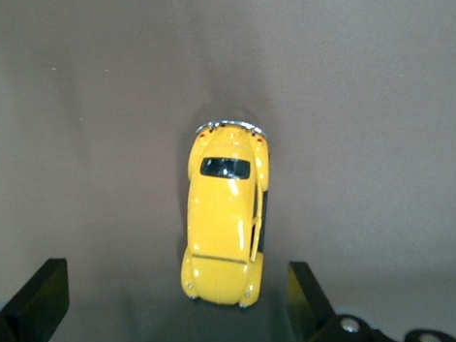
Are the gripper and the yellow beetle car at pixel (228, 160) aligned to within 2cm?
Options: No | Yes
No
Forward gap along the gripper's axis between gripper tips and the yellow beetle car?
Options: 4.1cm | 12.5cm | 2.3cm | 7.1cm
4.1cm
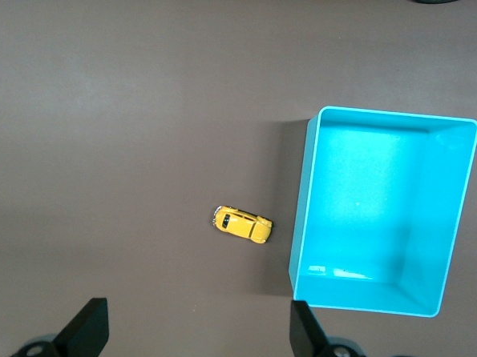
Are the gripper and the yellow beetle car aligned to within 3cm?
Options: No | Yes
No
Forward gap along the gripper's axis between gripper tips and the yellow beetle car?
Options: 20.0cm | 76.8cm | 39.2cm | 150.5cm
39.2cm
